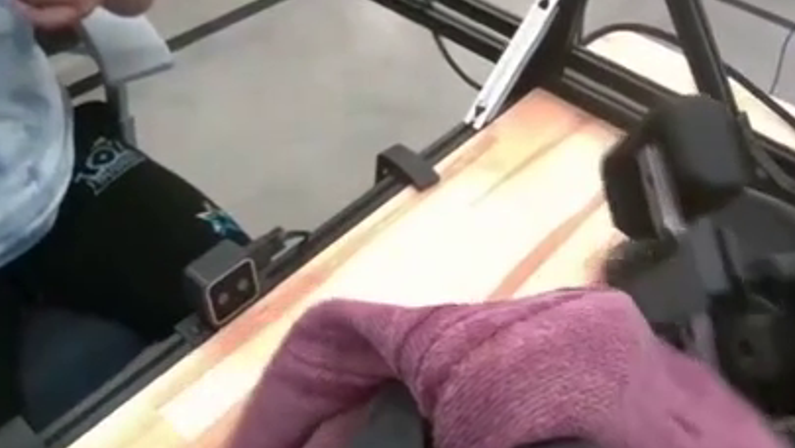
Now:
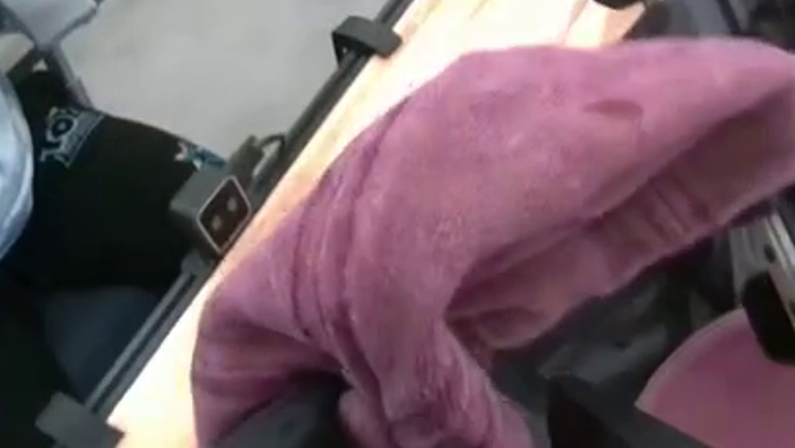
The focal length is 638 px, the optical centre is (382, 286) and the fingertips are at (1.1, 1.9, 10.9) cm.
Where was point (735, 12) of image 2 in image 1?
[734, 269]
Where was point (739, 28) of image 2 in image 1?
[736, 284]
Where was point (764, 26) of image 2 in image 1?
[759, 298]
